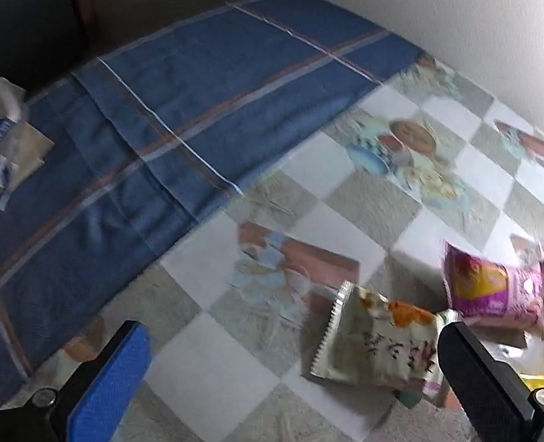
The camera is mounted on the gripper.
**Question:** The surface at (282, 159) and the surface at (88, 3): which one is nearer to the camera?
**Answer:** The surface at (282, 159)

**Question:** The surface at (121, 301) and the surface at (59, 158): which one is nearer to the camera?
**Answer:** The surface at (121, 301)

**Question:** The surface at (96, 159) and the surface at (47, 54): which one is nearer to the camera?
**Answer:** The surface at (96, 159)

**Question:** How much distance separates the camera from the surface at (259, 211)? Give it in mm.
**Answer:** 265 millimeters

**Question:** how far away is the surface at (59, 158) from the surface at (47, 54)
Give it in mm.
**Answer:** 1071 millimeters

